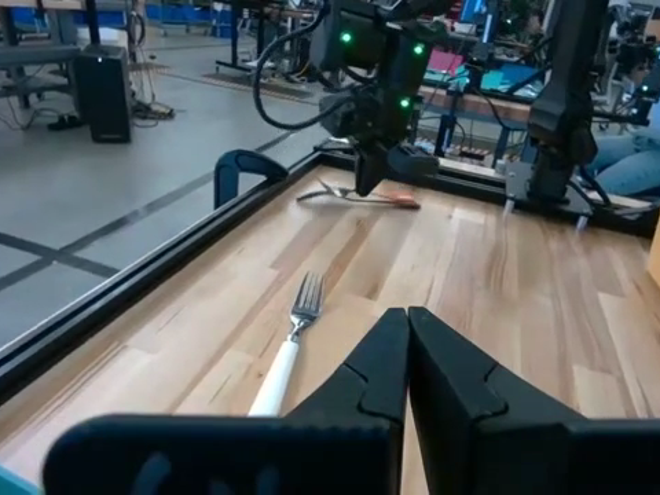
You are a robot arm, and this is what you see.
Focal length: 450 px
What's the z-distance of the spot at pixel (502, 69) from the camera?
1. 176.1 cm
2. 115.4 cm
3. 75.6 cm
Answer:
1
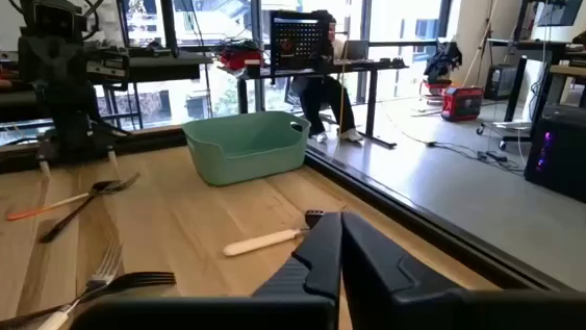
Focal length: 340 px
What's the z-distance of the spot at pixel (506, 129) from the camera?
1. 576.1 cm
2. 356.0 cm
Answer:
2
